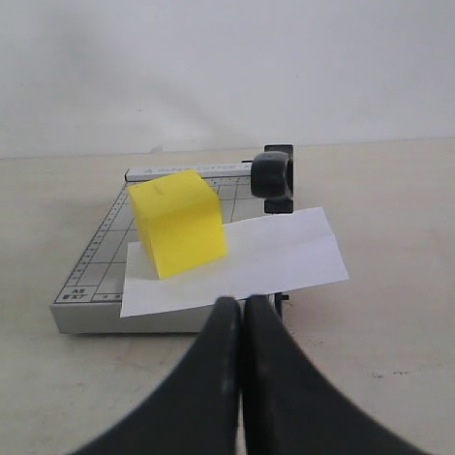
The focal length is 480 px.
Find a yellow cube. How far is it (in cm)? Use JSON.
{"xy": [175, 207], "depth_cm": 37.2}
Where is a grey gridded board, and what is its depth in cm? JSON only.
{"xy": [85, 307], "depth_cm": 37.8}
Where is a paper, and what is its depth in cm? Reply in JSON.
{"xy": [279, 252], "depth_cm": 40.4}
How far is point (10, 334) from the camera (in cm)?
41.2
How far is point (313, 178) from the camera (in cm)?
59.4
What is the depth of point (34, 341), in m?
0.402
